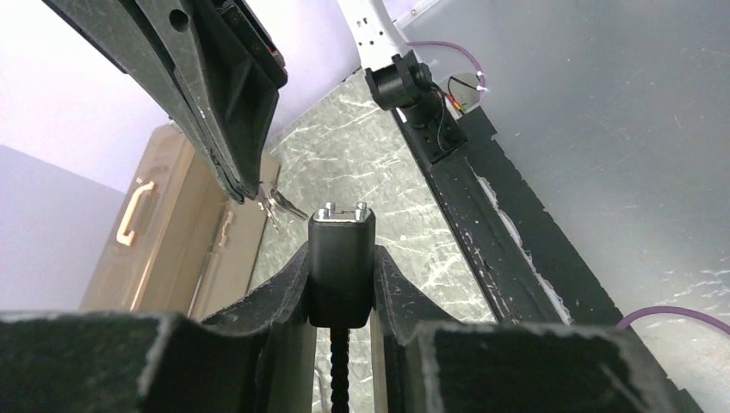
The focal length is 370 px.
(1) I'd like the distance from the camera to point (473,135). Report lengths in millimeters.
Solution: Along the camera's viewing axis, point (473,135) is 594 mm out.
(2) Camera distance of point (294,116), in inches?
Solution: The camera sees point (294,116) at a depth of 37.0 in.
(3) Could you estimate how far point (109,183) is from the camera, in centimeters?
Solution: Relative to the camera, point (109,183) sits at a depth of 93.8 cm.
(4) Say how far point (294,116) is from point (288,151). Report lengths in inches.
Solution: Going straight from point (294,116) to point (288,151) covers 5.3 in.
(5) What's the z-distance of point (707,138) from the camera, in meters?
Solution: The depth of point (707,138) is 0.422 m.
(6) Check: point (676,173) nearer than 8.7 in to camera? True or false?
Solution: False.
